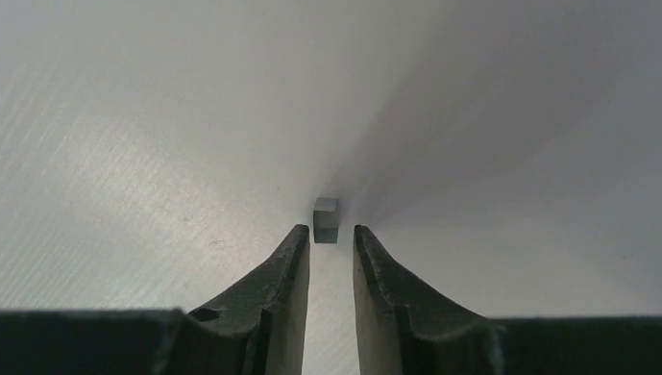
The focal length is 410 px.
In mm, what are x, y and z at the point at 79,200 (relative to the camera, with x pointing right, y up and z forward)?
(-97, -5, 159)

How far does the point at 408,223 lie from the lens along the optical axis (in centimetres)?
15.3

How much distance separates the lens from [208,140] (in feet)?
0.486

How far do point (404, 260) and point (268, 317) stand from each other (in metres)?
0.094

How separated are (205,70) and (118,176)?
2.09 inches

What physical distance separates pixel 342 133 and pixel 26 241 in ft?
0.444

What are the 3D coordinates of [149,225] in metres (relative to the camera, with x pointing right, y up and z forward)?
(-0.070, -0.015, 0.160)

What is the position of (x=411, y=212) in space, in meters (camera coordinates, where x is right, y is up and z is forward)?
(0.030, -0.009, 0.151)

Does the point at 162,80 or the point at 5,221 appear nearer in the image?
the point at 162,80

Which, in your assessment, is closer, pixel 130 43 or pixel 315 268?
pixel 130 43

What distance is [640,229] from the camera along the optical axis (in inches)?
5.81

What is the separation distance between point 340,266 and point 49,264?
0.392 feet

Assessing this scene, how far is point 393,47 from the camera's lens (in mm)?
134

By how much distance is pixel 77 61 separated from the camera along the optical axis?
0.467 ft

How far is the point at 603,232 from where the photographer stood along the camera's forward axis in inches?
5.86

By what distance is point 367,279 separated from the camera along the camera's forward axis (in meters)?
0.094

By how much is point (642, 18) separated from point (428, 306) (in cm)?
11.9

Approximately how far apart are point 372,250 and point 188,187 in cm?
7.8

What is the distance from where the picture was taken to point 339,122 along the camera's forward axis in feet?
0.468

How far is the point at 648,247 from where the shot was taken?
15.0cm
